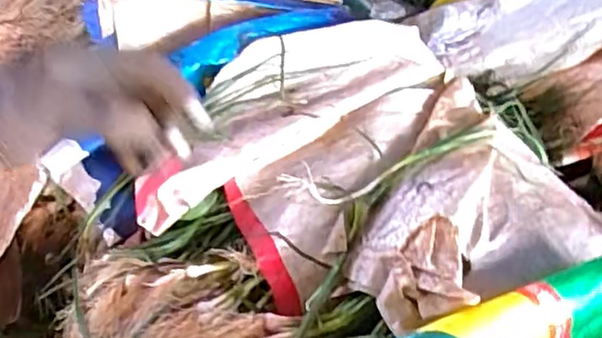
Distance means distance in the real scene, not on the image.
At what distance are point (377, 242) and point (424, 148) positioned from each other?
0.592 ft

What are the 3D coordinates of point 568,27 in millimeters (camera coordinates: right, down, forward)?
(474, -249, 1104)

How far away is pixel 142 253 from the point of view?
2.238ft

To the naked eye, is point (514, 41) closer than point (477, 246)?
No

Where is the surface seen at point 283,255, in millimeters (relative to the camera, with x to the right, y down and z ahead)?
(-18, 90, 650)

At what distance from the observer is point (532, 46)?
1.098m

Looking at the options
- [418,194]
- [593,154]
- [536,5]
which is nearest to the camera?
[418,194]

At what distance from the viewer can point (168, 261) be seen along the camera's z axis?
67.0cm

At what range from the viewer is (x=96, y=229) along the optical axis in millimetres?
755

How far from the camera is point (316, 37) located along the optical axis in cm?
87.5

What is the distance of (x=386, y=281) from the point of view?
1.993 feet

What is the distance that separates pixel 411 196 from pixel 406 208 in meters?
0.021

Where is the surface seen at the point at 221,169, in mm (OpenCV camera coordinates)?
(-91, 0, 716)

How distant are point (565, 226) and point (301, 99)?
0.364m

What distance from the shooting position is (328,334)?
58.4 centimetres

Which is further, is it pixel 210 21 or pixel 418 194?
pixel 210 21

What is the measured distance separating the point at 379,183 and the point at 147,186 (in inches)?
10.31

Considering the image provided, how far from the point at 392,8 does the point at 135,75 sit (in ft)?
3.175

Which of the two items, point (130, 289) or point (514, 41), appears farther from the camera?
point (514, 41)

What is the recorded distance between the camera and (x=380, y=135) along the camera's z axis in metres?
0.798

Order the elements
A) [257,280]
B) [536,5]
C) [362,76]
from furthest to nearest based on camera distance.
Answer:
[536,5] → [362,76] → [257,280]

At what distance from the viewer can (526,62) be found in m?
1.110

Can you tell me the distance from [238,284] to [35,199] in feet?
1.031
